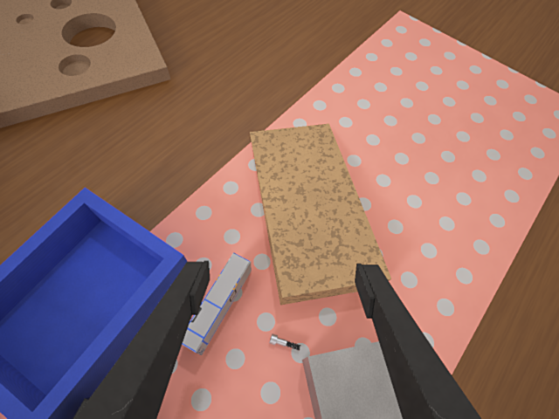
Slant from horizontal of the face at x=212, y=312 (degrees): 1
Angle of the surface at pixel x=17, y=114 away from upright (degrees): 0
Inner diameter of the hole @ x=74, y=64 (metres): 0.03
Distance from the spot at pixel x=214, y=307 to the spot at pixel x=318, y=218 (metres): 0.09
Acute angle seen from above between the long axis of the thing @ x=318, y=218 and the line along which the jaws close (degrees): 79
